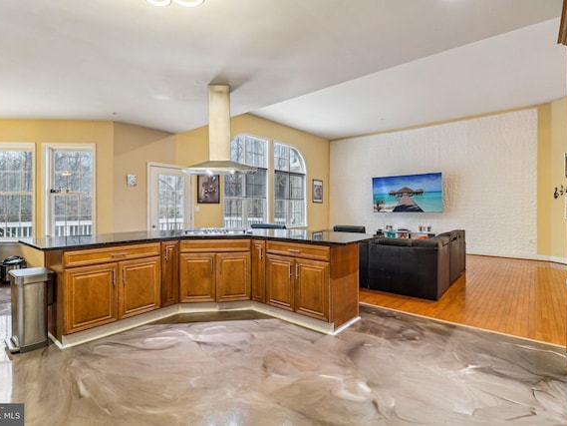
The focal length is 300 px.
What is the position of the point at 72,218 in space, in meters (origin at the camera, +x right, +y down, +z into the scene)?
(-3.76, 0.10, 5.24)

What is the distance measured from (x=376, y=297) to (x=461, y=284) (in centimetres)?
164

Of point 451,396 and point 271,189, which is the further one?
point 271,189

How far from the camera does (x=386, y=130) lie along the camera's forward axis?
8708 millimetres

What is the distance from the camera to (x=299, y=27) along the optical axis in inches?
100

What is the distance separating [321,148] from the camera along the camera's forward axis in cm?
961

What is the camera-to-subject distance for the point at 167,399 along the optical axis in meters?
1.89

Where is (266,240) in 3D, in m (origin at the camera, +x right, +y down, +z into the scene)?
(-0.19, 0.31, 3.38)

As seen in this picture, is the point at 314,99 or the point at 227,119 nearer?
the point at 227,119

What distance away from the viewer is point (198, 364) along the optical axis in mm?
2320

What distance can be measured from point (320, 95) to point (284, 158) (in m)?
2.65

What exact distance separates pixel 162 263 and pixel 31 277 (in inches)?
43.9

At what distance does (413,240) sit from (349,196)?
550 centimetres

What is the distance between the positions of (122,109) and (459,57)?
502 centimetres

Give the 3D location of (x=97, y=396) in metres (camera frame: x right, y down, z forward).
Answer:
(-1.20, 1.18, 1.91)

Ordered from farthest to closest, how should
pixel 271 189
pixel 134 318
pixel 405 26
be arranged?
pixel 271 189, pixel 134 318, pixel 405 26

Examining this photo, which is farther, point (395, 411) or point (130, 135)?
point (130, 135)

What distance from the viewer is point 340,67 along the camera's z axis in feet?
10.8

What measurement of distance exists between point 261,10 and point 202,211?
4.51 meters

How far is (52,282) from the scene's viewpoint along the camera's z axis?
265 cm

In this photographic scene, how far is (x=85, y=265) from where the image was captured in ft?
8.68

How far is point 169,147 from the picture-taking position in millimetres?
5910

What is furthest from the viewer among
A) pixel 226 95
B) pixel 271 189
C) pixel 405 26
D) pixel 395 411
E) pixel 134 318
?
pixel 271 189
